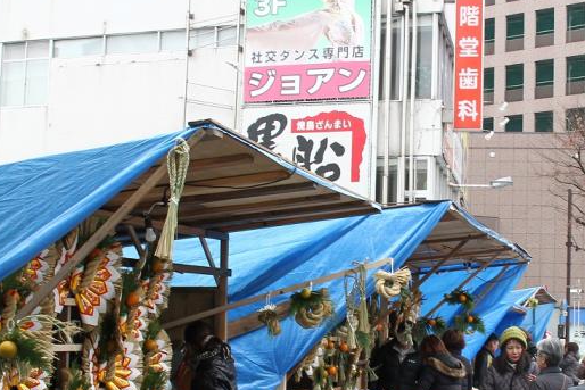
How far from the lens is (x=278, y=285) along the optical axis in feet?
29.9

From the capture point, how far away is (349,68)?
2384cm

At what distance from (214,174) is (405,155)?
1858 cm

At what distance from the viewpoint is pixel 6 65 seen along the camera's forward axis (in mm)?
30998

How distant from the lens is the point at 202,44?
92.8 feet

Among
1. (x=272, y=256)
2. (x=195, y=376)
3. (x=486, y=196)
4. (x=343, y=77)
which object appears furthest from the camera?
(x=486, y=196)

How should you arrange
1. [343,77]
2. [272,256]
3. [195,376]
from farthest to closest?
[343,77]
[272,256]
[195,376]

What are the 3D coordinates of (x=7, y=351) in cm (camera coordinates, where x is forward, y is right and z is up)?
(536, -150, -84)

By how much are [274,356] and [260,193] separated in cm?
198

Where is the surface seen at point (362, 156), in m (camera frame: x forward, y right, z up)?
(23.60, 1.66, 0.90)

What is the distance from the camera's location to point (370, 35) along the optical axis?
23841 mm

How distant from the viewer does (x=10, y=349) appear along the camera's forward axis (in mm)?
5367

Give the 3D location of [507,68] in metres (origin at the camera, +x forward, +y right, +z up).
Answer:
(53.25, 11.46, 6.72)

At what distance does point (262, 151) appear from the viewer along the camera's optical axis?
6164 millimetres

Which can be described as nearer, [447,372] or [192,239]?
[192,239]

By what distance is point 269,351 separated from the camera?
8.76 meters

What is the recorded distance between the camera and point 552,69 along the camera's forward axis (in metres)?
51.4

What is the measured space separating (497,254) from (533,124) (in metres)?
39.9

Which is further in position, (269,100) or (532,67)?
(532,67)

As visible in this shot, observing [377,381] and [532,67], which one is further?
[532,67]

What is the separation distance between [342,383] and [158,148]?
5071 mm

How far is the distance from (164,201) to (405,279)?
2702 millimetres

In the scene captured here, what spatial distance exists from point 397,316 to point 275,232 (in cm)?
255
